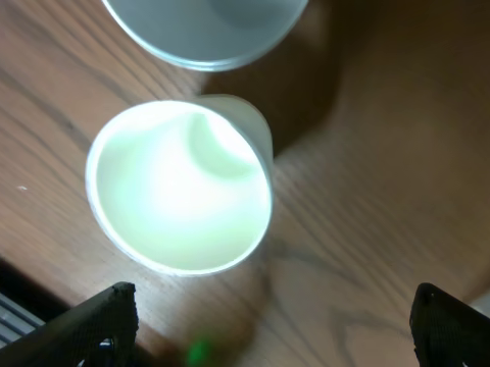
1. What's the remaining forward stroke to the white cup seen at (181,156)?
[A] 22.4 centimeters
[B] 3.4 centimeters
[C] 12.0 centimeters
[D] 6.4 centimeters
[C]
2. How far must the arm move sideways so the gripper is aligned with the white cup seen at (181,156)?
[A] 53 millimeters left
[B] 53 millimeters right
[A]
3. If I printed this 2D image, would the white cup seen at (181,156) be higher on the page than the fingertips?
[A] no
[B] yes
[B]
